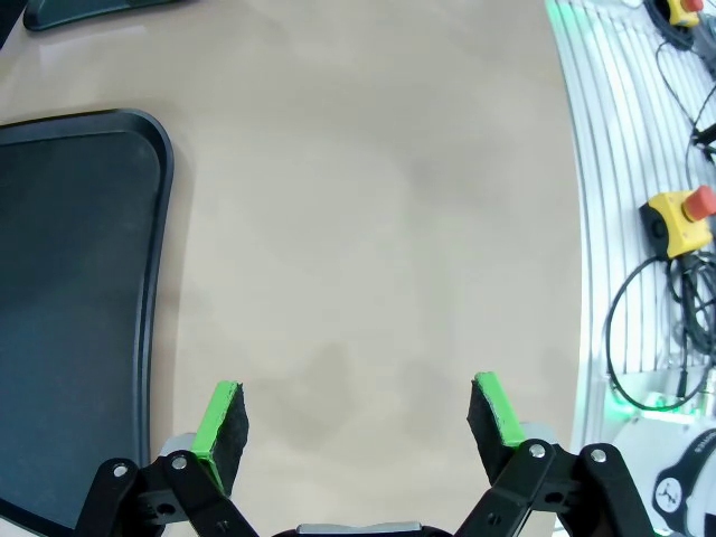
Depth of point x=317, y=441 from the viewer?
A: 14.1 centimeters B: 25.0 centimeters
B
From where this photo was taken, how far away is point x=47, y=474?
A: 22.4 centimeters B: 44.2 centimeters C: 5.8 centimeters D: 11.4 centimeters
A
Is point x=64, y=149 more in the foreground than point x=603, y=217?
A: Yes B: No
A
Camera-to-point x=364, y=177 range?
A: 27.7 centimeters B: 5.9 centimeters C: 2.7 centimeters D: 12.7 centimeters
A
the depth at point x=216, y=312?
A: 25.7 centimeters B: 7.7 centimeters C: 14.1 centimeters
A
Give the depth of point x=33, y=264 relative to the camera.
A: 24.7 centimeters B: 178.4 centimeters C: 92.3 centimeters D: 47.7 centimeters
A
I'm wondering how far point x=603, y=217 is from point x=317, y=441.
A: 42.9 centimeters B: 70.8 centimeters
A
